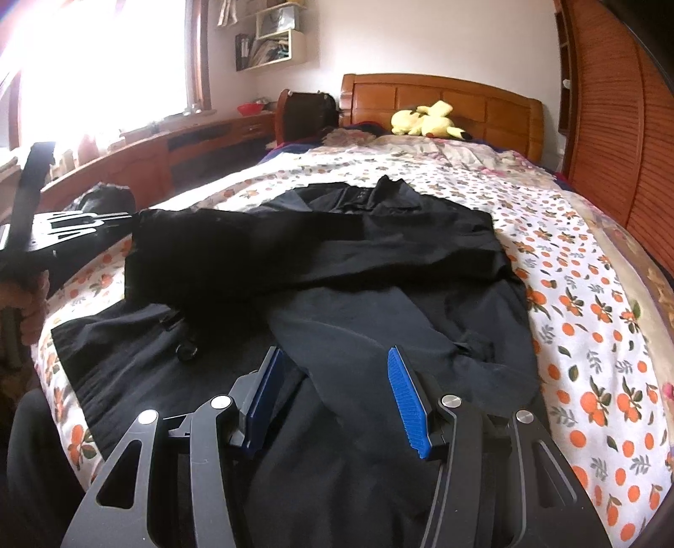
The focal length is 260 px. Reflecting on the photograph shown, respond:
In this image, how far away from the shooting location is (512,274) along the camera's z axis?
279 millimetres

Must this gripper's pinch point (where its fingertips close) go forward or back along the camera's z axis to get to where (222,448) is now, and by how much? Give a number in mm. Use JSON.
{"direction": "back", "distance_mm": 74}

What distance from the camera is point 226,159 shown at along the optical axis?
4.552 ft

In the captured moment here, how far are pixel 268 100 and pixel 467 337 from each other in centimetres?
249.6

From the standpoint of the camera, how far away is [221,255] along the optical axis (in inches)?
9.62

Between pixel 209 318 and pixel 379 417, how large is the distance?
197 millimetres

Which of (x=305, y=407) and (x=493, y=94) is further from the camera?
(x=493, y=94)

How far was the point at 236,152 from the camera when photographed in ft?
4.73

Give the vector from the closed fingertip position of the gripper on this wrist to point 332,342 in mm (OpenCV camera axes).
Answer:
(-5, 5, 59)

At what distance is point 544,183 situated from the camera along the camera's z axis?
0.85m

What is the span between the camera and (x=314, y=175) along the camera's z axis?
727mm

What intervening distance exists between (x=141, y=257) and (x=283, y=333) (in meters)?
0.17

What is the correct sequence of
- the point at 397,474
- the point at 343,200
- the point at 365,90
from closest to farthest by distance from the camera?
the point at 397,474
the point at 343,200
the point at 365,90

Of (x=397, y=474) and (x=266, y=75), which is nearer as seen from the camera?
(x=397, y=474)

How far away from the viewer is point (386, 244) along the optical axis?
0.31 meters

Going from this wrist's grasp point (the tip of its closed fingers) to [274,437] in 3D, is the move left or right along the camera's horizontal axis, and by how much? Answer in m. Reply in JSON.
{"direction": "left", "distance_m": 0.041}

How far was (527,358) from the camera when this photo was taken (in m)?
0.17

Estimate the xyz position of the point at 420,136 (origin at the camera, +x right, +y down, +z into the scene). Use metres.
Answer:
(0.497, -0.897, 1.310)

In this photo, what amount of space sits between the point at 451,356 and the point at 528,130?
1.91 meters

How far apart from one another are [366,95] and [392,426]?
6.640 feet

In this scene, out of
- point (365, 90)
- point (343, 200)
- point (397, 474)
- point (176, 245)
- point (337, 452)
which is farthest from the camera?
point (365, 90)

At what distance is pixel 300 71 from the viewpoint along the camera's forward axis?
5.266 ft

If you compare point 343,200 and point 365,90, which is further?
point 365,90

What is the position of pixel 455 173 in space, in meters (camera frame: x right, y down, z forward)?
(0.420, -0.403, 0.795)

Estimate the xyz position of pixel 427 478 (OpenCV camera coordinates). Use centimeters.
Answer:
(4.6, 10.0, 10.1)

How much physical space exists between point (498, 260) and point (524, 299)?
0.06 m

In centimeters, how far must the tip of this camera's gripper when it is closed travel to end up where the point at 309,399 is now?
5.6
